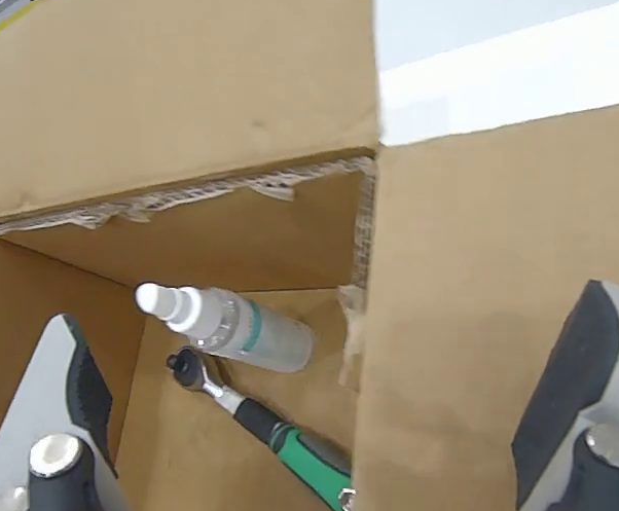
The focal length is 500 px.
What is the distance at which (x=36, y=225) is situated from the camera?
0.32 meters

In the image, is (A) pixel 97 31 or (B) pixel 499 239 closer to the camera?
(B) pixel 499 239

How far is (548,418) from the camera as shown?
0.282 ft

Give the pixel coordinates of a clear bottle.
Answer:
(235, 328)

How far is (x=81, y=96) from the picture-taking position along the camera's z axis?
0.28m

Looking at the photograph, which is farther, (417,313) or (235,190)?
(235,190)

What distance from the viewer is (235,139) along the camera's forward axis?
0.737 ft

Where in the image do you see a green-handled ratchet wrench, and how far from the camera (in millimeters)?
(263,421), 339 millimeters

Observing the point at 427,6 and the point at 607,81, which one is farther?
the point at 427,6

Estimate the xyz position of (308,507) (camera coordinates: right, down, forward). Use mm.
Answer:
(-1, 166, 318)

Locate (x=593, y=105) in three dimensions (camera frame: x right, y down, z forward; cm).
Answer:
(18.8, -9.7, 31.4)

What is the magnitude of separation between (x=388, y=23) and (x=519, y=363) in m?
1.38

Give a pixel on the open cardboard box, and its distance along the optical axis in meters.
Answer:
(176, 30), 0.242 meters

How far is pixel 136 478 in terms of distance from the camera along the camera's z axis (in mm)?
403

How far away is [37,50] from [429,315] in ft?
0.92

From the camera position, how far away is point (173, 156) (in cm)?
24.4

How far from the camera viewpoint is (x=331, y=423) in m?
0.33

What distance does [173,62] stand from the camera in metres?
0.24

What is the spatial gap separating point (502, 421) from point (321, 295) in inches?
9.20
